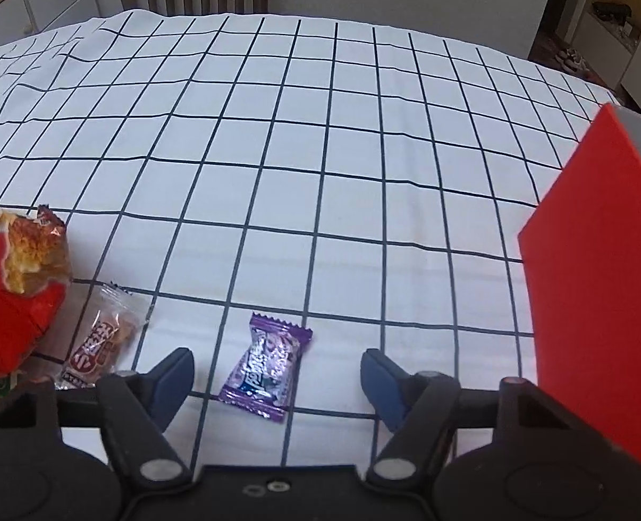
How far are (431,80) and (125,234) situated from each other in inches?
10.54

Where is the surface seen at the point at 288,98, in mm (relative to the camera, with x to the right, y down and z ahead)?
(-22, -119, 272)

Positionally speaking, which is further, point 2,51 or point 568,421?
point 2,51

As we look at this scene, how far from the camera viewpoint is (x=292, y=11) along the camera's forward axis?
0.892 metres

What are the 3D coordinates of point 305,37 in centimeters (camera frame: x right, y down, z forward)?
(-1.0, -20.8, 32.8)

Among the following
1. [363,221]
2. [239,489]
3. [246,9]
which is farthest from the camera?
[246,9]

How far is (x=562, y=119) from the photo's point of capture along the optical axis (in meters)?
0.301

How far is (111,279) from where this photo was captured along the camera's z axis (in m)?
0.185

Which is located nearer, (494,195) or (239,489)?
(239,489)

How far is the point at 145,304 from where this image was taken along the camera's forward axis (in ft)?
0.581

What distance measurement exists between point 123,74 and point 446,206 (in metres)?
0.282

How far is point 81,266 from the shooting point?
0.187 meters

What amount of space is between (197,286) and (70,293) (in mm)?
71

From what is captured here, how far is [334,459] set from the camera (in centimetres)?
15.0

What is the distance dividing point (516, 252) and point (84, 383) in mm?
238

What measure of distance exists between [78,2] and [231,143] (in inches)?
36.28

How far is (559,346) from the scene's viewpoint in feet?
0.528

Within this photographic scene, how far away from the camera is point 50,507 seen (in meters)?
0.038

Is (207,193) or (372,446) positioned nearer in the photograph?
(372,446)

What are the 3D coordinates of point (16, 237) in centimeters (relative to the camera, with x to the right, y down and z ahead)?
(-11.7, -0.9, 12.1)

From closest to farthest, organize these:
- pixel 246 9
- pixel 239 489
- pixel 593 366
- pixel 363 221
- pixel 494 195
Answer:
pixel 239 489 < pixel 593 366 < pixel 363 221 < pixel 494 195 < pixel 246 9

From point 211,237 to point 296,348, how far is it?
3.06 inches

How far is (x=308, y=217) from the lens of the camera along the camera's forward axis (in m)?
0.215
